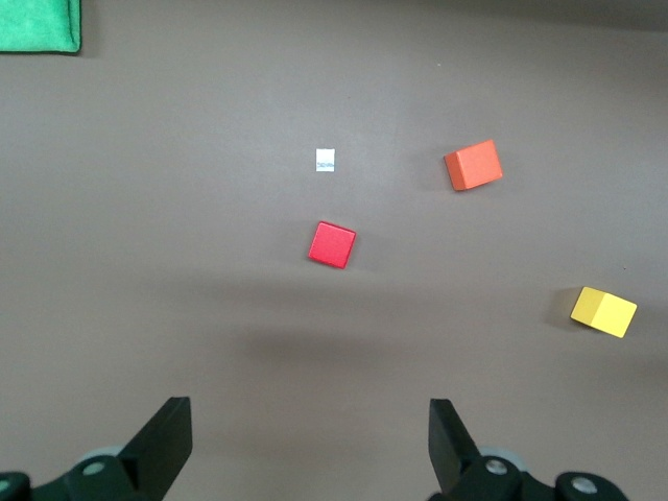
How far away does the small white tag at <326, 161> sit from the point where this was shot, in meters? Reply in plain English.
It's about 0.533 m away.
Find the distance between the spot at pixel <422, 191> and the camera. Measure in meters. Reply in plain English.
Its depth is about 0.545 m.
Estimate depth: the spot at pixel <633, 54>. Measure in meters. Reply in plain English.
The camera is 0.532 m from the spot at pixel <633, 54>.
